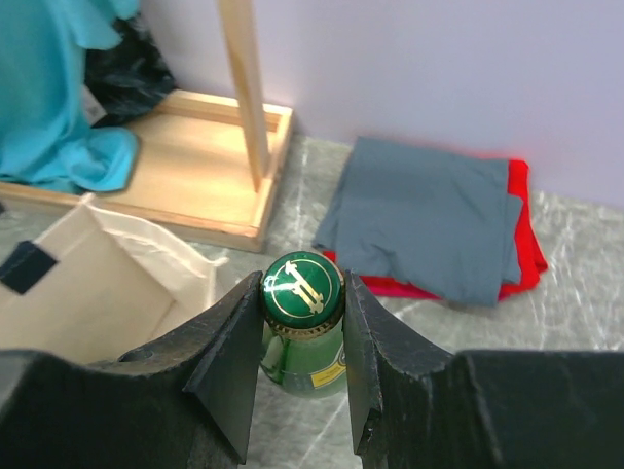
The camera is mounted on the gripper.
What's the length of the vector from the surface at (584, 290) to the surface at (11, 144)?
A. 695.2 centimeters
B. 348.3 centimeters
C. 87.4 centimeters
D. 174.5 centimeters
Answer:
C.
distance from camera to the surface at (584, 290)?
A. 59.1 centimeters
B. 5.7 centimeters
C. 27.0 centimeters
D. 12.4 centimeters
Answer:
A.
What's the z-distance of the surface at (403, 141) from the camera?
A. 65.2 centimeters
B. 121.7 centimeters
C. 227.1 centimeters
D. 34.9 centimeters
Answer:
A.
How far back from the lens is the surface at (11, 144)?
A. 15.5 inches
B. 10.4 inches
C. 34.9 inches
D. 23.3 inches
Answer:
D.
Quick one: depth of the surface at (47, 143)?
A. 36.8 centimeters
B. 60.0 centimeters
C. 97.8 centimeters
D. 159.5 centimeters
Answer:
B.
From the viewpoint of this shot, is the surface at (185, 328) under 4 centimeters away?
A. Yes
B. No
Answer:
B.
